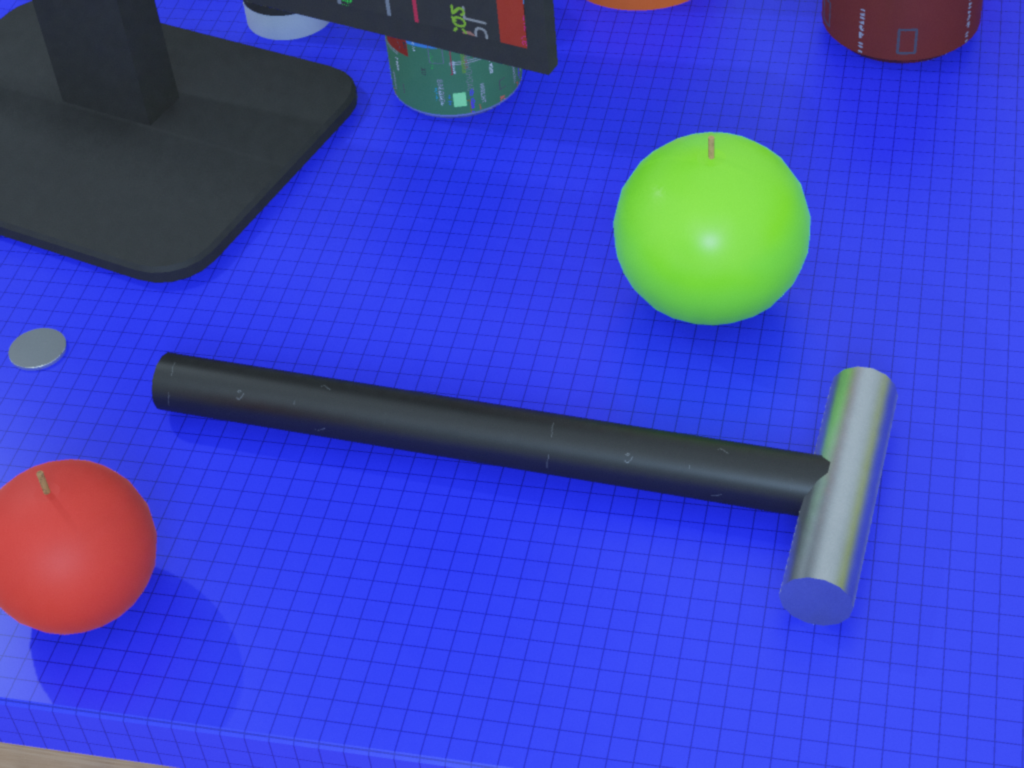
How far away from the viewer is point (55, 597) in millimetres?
660

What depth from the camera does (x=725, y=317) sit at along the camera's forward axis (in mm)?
762

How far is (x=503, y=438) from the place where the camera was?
722mm

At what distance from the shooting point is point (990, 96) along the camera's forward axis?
0.889 metres

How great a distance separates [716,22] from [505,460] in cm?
33.2

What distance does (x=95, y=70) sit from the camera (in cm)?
90.1

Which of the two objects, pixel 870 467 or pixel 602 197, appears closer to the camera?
pixel 870 467

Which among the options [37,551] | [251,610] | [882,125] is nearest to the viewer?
[37,551]

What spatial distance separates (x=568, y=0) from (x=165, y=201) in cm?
25.3

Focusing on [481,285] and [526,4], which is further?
[481,285]

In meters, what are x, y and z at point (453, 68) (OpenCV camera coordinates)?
(-0.028, -0.152, 0.885)

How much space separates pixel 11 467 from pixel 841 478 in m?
0.340

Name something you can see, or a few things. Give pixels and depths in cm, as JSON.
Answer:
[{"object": "hammer", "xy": [595, 453], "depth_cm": 71.3}]

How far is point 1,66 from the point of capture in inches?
37.70

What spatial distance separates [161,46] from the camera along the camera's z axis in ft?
2.951

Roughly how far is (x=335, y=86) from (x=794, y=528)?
35.6 cm

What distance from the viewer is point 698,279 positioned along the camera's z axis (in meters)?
0.744

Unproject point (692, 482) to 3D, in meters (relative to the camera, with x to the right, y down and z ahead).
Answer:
(0.069, 0.038, 0.704)
